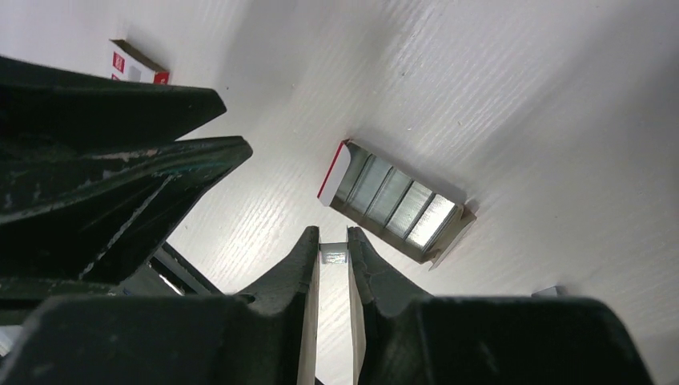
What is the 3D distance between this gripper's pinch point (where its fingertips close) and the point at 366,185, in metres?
0.045

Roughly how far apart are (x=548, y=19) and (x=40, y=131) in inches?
7.53

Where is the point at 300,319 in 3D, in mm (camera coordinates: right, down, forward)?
(-7, 24, 65)

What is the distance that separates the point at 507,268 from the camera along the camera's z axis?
0.585 ft

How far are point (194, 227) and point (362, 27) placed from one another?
19.3 centimetres

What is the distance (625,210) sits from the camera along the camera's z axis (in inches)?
5.76

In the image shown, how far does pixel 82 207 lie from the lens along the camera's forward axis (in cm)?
11.5

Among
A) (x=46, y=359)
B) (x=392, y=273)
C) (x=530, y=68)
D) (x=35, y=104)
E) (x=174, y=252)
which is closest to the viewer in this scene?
(x=46, y=359)

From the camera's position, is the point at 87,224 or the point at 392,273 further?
the point at 87,224

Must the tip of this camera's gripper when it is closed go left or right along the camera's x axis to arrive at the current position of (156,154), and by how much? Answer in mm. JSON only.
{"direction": "left", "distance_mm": 62}

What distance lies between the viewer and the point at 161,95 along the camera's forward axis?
0.462 feet

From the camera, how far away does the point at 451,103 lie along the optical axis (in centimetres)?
15.7

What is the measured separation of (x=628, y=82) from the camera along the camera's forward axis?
0.424ft

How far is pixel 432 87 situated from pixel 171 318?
0.151m

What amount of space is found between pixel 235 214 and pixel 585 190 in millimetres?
204

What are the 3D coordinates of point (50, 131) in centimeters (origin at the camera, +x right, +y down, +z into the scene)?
(-10.3, -2.3, 12.3)

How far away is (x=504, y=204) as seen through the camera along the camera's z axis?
0.166m

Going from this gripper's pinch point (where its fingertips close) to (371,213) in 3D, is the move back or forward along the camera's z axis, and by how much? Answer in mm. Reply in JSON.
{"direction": "forward", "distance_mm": 44}

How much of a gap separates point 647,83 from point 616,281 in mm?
89

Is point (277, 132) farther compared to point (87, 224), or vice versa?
point (277, 132)

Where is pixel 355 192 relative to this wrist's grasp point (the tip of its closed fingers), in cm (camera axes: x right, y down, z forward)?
(1.1, -1.7, 4.0)

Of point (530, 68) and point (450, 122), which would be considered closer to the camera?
point (530, 68)

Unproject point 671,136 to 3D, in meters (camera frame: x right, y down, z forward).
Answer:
(0.127, -0.022, 0.131)

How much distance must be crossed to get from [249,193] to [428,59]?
0.139m

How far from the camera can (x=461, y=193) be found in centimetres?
17.2

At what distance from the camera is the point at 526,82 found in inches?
5.60

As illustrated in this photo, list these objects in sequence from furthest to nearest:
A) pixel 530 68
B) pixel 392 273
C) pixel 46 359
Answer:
pixel 530 68 → pixel 392 273 → pixel 46 359
